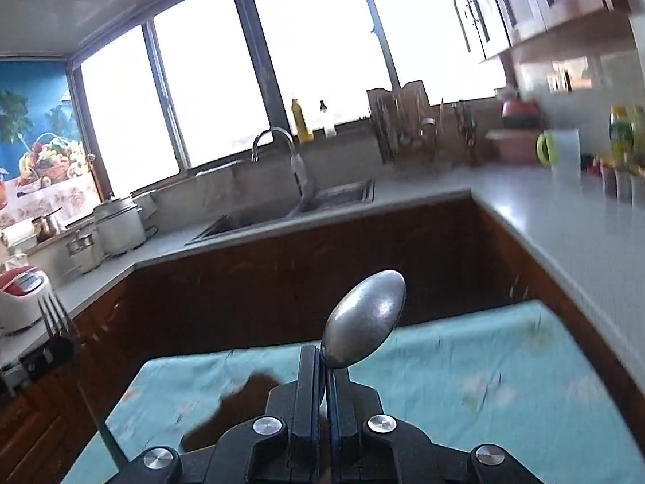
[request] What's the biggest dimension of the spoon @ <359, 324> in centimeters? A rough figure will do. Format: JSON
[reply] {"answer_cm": 4}
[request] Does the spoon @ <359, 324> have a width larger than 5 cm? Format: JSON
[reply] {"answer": false}
